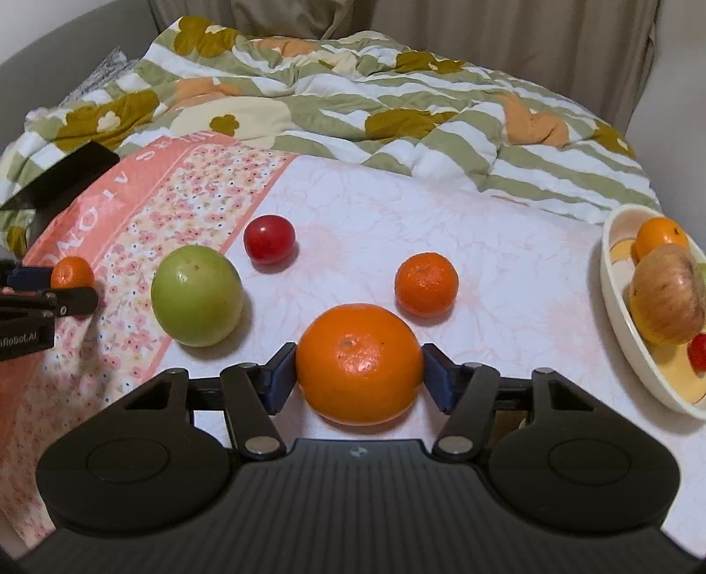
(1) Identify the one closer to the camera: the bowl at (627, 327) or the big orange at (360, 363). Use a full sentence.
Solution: Measured from the camera, the closer of the bowl at (627, 327) and the big orange at (360, 363) is the big orange.
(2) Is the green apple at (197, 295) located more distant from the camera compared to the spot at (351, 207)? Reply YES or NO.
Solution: NO
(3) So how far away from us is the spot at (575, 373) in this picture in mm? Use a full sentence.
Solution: From the viewpoint of this photo, the spot at (575, 373) is 166 millimetres away.
